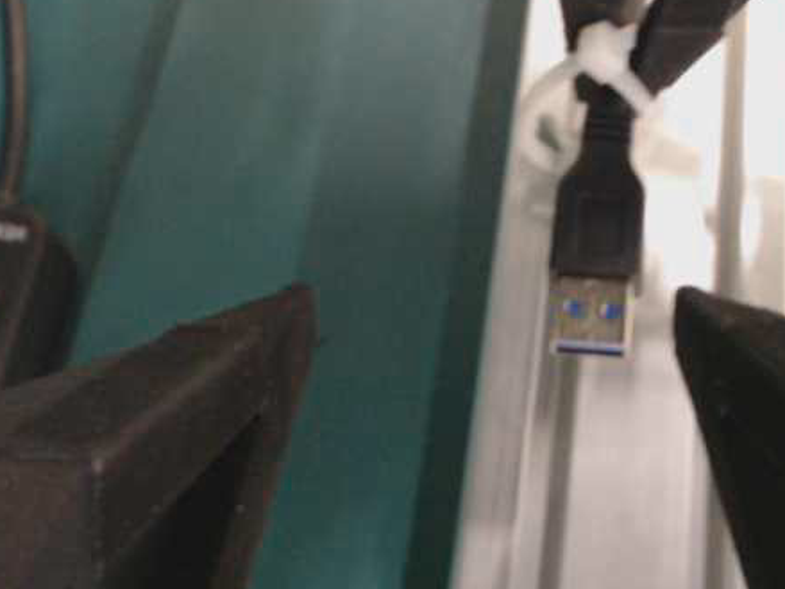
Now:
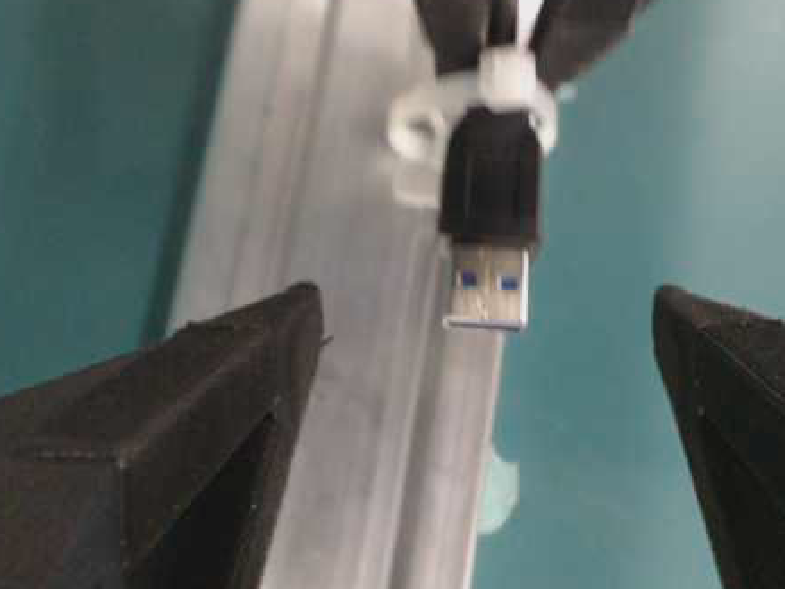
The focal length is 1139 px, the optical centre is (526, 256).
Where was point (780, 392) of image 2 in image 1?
on the gripper
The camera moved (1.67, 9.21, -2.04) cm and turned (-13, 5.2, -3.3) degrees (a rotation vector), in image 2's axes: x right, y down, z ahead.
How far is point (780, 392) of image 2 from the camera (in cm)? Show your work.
In image 1: it moves with the camera, so can't triangulate
Depth ≈ 9.9 cm
